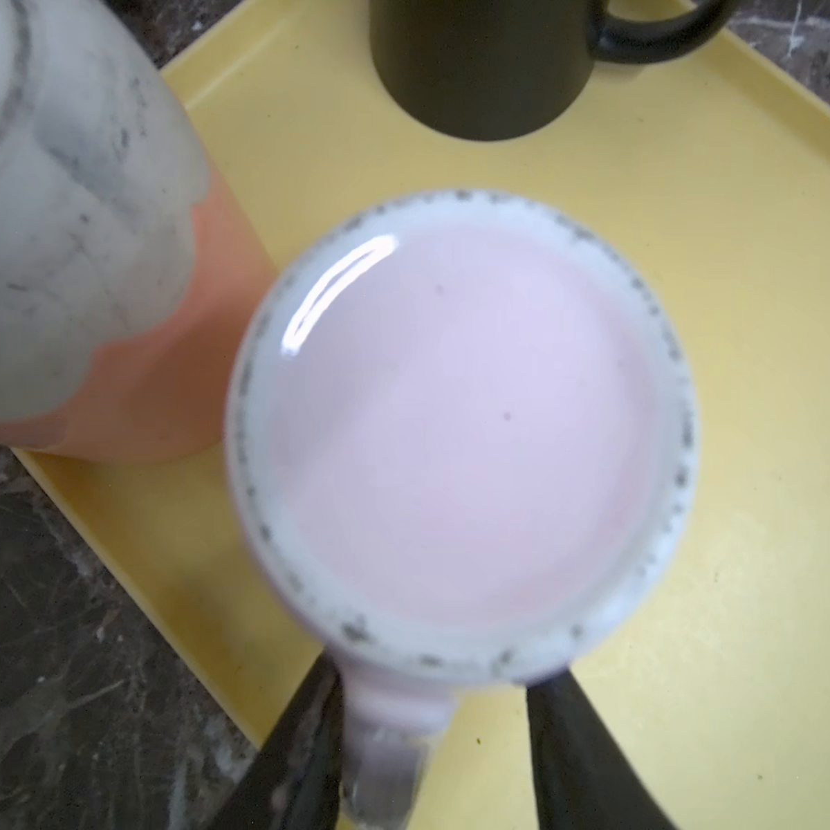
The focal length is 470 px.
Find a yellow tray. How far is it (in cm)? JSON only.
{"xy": [821, 503], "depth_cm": 15.3}
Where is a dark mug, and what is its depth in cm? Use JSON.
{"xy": [483, 71], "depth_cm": 15.3}
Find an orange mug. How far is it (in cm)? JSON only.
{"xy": [153, 374], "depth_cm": 10.4}
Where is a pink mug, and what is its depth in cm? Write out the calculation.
Position in the image: (463, 431)
Edge pixels: (379, 206), (547, 676)
Span in pixels = sqrt((547 - 379)^2 + (676 - 206)^2) = 499 px
Physical span: about 6.5 cm
Depth = focal length * physical span / span in pixels = 470 * 6.5 / 499 = 6.1 cm
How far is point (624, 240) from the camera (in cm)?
16.9
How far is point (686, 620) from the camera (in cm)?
14.6
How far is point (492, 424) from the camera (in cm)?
6.6
